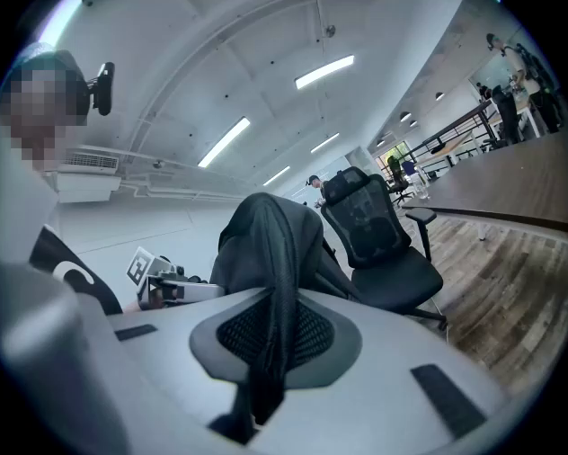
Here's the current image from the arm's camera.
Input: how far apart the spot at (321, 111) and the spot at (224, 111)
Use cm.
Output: Approx. 327.0 centimetres.
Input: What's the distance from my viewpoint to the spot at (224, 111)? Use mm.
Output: Approx. 2175 millimetres.
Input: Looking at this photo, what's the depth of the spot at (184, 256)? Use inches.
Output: Approx. 93.3 inches.
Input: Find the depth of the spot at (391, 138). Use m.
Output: Approx. 4.039 metres.
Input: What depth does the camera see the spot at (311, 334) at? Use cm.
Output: Approx. 7.4 centimetres.
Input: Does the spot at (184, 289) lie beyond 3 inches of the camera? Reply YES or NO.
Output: YES.
